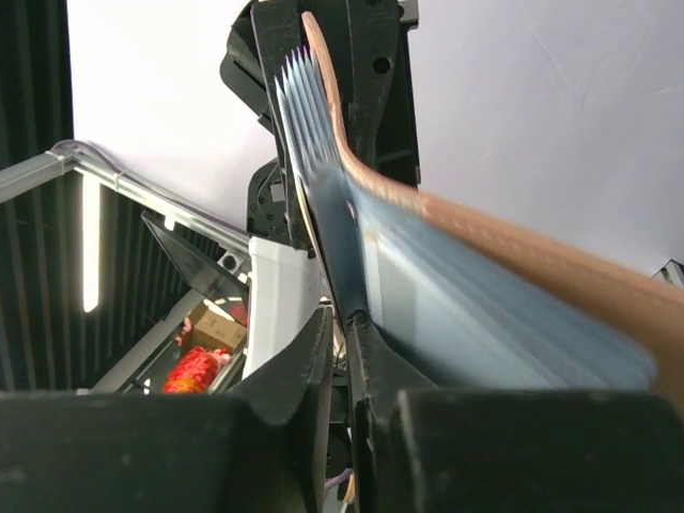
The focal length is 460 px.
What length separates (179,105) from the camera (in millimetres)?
709

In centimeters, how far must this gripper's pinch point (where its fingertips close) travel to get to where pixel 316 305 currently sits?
23.5

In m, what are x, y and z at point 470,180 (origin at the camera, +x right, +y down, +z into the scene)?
(0.177, -0.104, 0.632)

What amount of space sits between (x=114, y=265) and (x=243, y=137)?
3148 millimetres

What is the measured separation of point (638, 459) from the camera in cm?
3.1

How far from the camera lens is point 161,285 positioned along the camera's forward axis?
13.969 ft

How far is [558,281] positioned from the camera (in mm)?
91

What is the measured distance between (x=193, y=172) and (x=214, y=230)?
10.2 cm

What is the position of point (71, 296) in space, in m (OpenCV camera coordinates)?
(-1.829, 0.271, 3.118)

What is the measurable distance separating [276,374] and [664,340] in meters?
0.072

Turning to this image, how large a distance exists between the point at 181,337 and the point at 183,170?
3799mm

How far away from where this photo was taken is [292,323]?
0.381m

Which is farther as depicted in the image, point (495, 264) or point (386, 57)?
point (386, 57)

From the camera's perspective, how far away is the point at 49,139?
7.433ft

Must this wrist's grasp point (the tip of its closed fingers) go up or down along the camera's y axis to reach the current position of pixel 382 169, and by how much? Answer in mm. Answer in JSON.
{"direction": "up", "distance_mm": 63}

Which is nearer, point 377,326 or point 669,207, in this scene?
point 377,326

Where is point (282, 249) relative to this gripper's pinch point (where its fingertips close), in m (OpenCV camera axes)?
(-0.043, -0.025, 0.202)

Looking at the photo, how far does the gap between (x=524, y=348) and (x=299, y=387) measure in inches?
1.89

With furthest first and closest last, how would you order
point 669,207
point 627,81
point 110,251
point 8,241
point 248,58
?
point 110,251 → point 8,241 → point 669,207 → point 627,81 → point 248,58

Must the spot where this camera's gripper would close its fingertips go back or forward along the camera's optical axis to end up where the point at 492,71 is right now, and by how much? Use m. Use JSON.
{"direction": "forward", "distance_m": 0.399}

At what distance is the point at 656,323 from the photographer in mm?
81

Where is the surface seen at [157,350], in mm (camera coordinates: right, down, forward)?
(-1727, 878, 4328)

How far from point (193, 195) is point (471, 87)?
1.598 ft

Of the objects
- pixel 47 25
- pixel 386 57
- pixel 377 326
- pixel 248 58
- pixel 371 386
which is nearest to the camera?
pixel 371 386

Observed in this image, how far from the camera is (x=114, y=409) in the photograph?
33 millimetres

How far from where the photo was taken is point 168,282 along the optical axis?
433.6 cm

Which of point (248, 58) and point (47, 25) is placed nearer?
point (248, 58)
